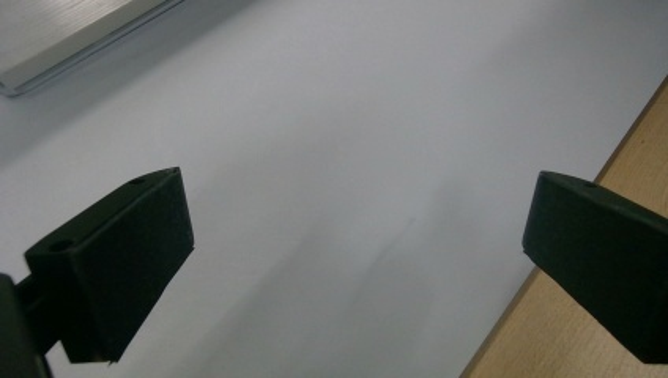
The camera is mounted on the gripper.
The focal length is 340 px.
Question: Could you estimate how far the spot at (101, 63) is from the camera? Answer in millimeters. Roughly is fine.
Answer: 197 millimetres.

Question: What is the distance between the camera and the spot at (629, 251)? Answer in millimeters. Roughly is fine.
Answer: Close to 65 millimetres.

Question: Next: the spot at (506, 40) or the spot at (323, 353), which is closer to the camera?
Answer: It looks like the spot at (323, 353) is nearer.

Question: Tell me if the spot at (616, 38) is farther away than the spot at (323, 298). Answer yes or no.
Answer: yes

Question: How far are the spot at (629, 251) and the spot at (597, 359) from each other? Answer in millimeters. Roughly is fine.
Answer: It's about 74 millimetres.

